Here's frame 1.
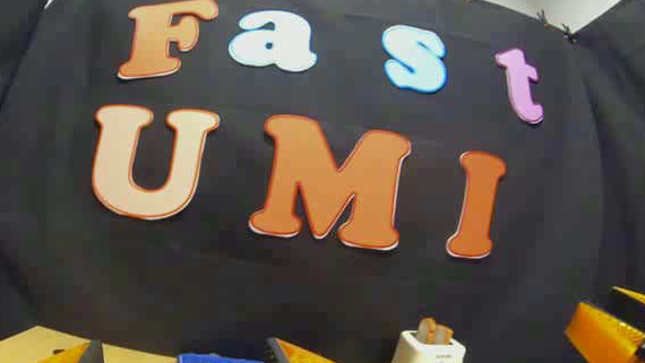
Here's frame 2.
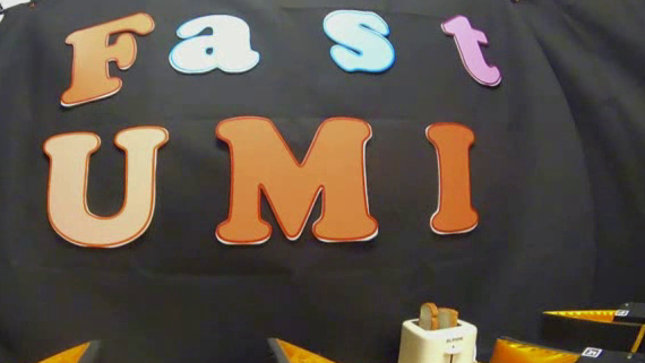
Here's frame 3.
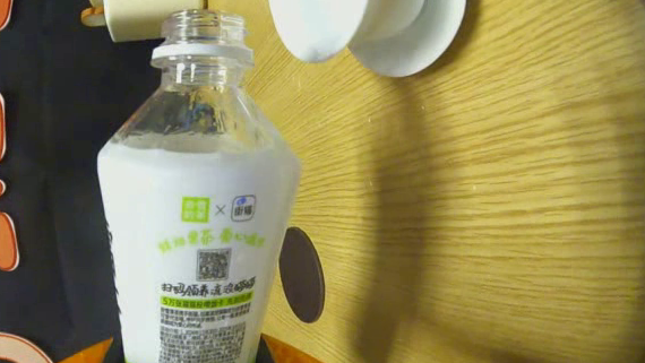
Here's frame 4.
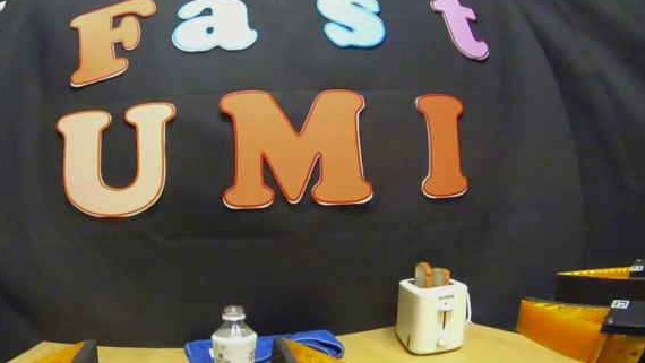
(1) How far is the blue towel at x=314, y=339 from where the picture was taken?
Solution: Roughly 0.754m
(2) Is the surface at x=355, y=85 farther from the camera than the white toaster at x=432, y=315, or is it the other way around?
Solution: The surface at x=355, y=85
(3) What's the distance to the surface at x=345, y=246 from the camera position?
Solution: Roughly 0.879m
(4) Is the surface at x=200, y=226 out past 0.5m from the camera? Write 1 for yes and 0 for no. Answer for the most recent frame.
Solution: 1
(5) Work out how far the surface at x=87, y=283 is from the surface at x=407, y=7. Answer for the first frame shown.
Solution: Roughly 1.378m
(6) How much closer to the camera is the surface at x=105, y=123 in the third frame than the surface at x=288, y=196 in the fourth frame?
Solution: 0.286m
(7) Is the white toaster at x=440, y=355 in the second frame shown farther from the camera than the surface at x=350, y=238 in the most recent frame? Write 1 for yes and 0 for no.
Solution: 0
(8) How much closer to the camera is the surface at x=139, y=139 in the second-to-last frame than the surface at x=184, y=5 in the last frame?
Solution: 0.875m
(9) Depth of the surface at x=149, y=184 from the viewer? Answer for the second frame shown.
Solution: Roughly 0.721m
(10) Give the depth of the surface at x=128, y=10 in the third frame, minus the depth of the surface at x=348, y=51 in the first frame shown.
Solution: -0.574m
